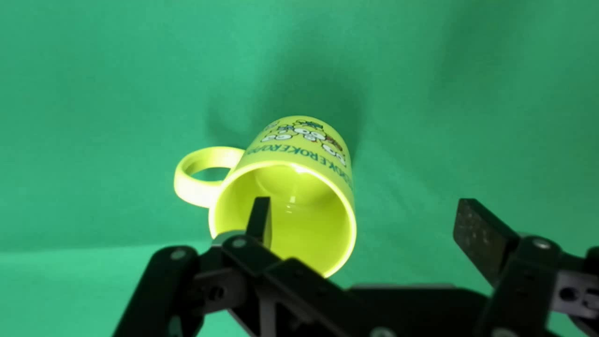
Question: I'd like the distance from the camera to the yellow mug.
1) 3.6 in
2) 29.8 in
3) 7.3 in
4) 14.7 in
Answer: 3

